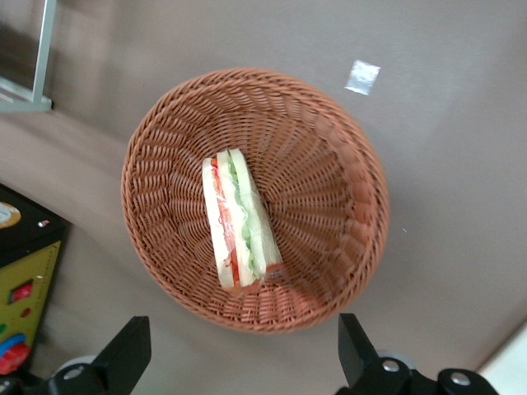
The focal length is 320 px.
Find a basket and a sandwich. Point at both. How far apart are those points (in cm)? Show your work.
Basket: at (346, 214), depth: about 36.3 cm
Sandwich: at (238, 224), depth: about 30.2 cm
Gap across the image: about 11.7 cm
Depth gap = 36.3 - 30.2 = 6.1 cm
Distance = sqrt(gap across the image^2 + depth gap^2) = sqrt(11.7^2 + 6.1^2) = 13.2 cm
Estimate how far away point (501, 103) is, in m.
0.318
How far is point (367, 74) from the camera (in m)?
0.335
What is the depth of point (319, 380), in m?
0.452
